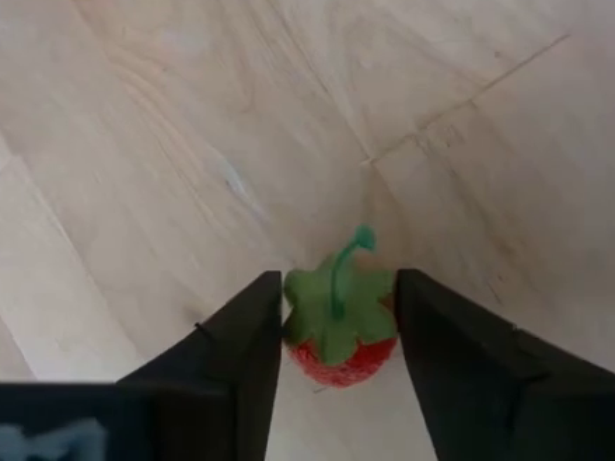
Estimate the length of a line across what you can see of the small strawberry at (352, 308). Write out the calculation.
Physical size ~ 2.8 cm
Edge pixels: (289, 350), (392, 283)
Size in pixels = sqrt((392 - 289)**2 + (350 - 283)**2) = 123 px
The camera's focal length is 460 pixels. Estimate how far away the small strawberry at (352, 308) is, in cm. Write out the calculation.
Depth = focal length * physical size / size in pixels = 460 * 2.8 / 123 = 10.5 cm
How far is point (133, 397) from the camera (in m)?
0.035
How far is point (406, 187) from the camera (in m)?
0.100
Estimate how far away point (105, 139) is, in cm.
12.7
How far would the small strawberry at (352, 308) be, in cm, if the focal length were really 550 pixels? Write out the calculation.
Depth = focal length * physical size / size in pixels = 550 * 2.8 / 123 = 12.5 cm
